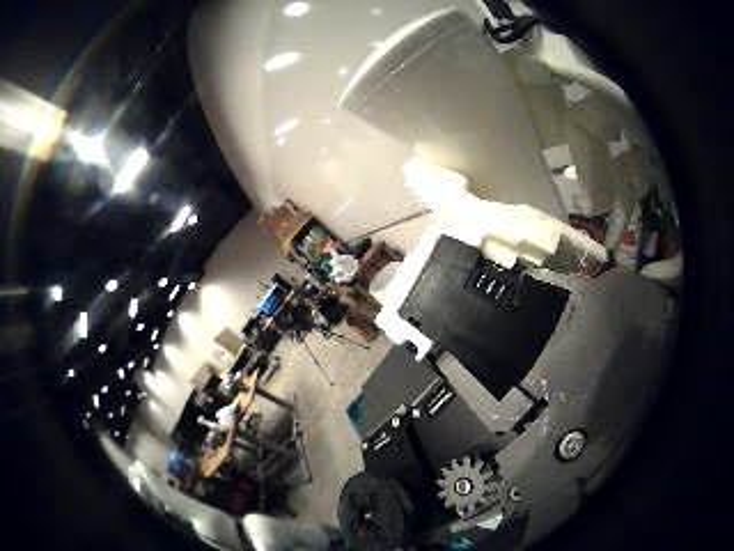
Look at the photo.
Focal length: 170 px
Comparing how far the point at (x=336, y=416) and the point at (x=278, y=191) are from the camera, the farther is the point at (x=278, y=191).
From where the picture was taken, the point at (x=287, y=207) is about 2.03 meters away.
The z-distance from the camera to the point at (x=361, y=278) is 1.27 meters.
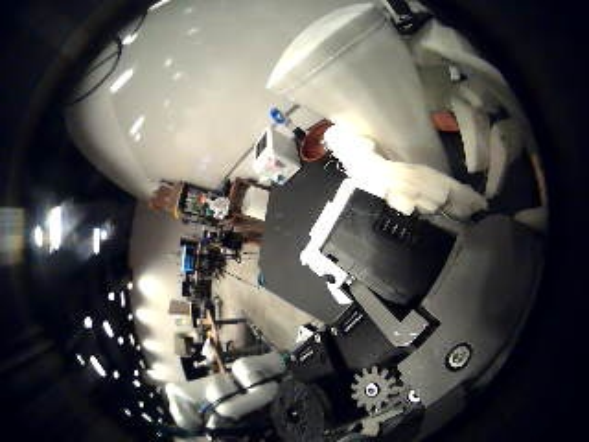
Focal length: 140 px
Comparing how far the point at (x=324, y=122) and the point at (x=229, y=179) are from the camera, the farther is the point at (x=229, y=179).
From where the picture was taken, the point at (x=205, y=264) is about 4.14 meters away.
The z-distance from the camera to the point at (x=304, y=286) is 0.49 meters.
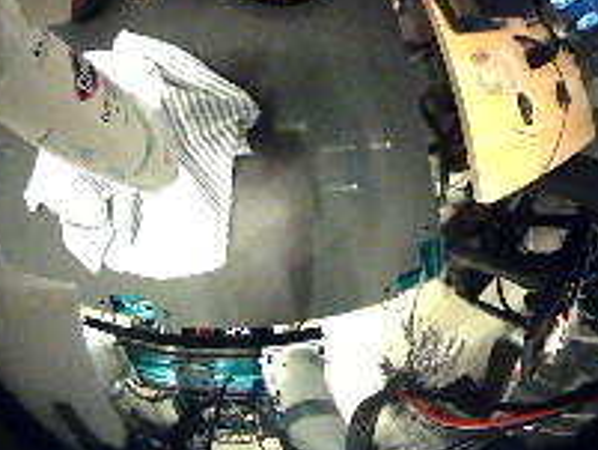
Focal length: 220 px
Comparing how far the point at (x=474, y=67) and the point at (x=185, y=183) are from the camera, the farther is the point at (x=474, y=67).
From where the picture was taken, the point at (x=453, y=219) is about 1.22 meters away.
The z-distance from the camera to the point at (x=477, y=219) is 1.09 meters.
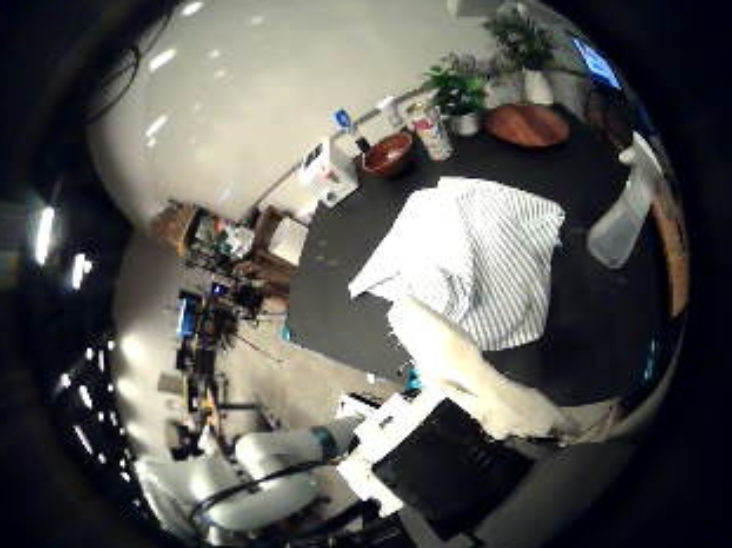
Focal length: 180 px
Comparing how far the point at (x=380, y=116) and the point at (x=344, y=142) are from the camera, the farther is the point at (x=344, y=142).
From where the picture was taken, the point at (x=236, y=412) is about 2.25 meters away.
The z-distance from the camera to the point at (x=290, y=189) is 1.15 meters.
